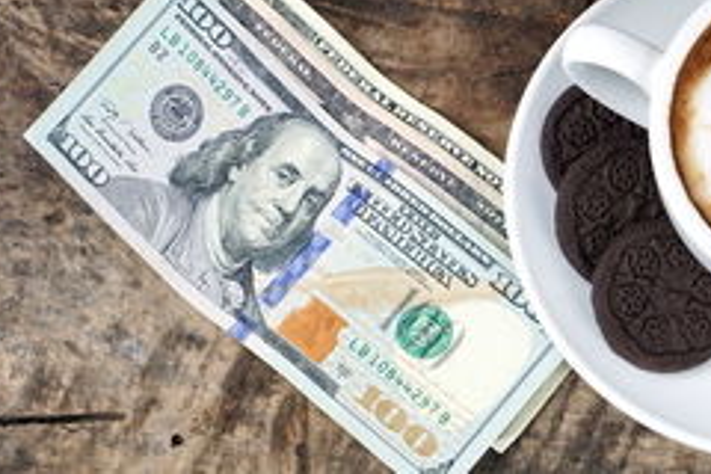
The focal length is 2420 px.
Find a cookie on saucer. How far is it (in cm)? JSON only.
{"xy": [659, 300], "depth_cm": 66.5}
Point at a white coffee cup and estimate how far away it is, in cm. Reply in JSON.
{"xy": [682, 208], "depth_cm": 60.2}
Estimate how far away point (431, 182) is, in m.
0.73
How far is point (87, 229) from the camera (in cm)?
72.7
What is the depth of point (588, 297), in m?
0.67
